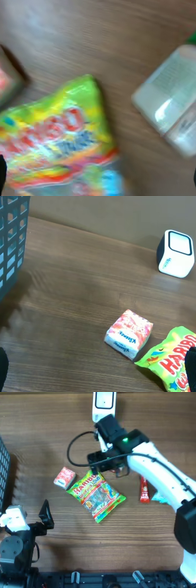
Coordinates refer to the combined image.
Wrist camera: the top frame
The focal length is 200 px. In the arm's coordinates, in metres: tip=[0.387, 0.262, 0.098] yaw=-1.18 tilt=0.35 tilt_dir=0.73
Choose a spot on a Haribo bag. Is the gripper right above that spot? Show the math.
Haribo bag: pixel (54, 150)
Where the gripper would land: (113, 118)
Error right in the picture ≈ -0.052 m
Error up in the picture ≈ -0.025 m
Picture right, in the arm's axes = (cos(yaw), sin(yaw)) = (cos(-1.18), sin(-1.18)) = (0.381, -0.925)
Picture up, in the arm's axes = (-sin(yaw), cos(yaw)) = (0.925, 0.381)
Move = error right × picture right + error up × picture up = -0.052 × (0.381, -0.925) + (-0.025) × (0.925, 0.381) = (-0.043, 0.039) m
Goal = tip + move = (0.387, 0.262) + (-0.043, 0.039) = (0.344, 0.301) m
Distance to move = √((-0.043)² + 0.039²) = 0.058 m
Lined up (within 0.02 m)? 0.058 ≥ 0.02, so no
